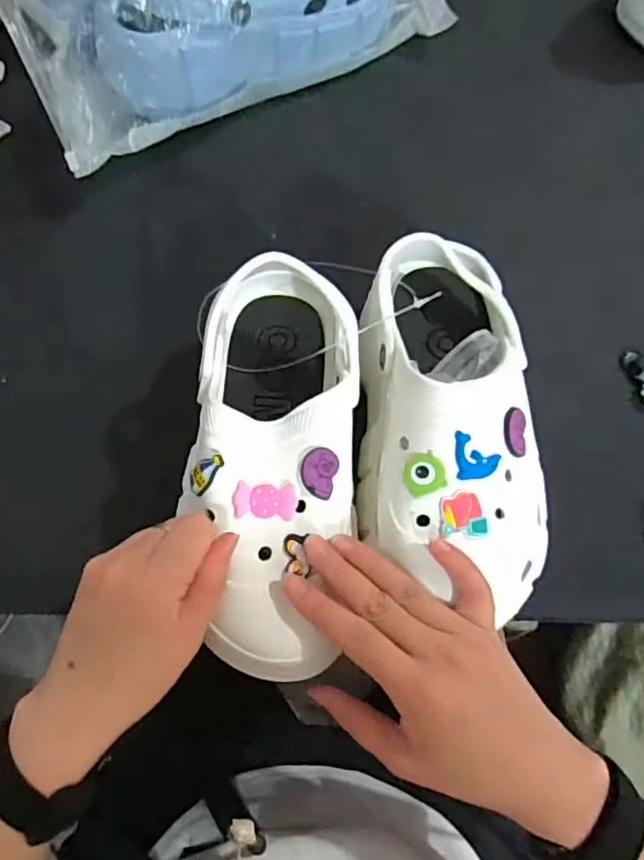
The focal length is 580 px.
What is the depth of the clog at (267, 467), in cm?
32.3
